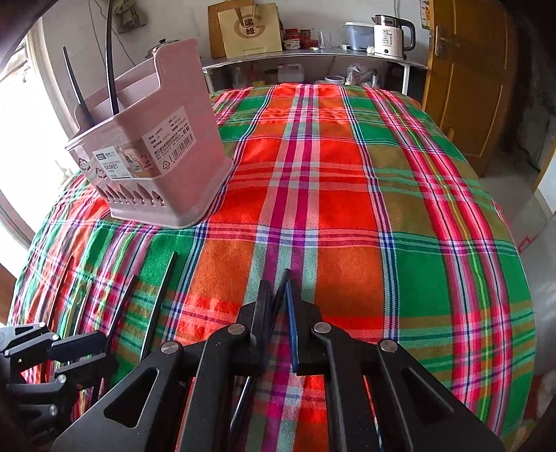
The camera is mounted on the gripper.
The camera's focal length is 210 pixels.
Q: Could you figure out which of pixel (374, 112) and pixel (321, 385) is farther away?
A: pixel (374, 112)
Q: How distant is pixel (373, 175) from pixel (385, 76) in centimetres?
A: 135.7
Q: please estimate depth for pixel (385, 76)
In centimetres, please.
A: 94.7
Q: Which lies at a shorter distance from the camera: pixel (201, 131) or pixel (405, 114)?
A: pixel (201, 131)
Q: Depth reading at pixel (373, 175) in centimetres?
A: 17.5
